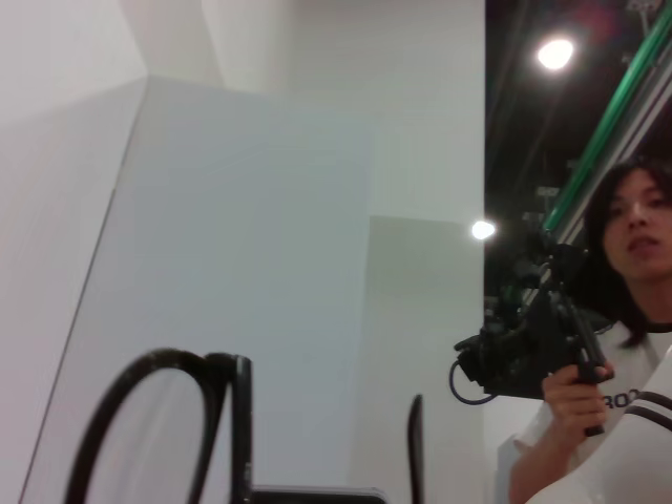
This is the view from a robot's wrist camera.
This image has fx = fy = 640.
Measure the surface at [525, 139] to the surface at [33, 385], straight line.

The segment joining the surface at [525, 139] and the surface at [33, 385] has a length of 4.75m.

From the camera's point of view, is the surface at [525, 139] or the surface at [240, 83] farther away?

Comparing how far the surface at [240, 83] and the surface at [525, 139] are from the camera, the farther is the surface at [525, 139].

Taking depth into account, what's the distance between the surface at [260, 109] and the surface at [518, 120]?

Going straight from the surface at [260, 109] to the surface at [518, 120] covers 4.09m.

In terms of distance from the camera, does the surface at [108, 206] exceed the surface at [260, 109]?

no

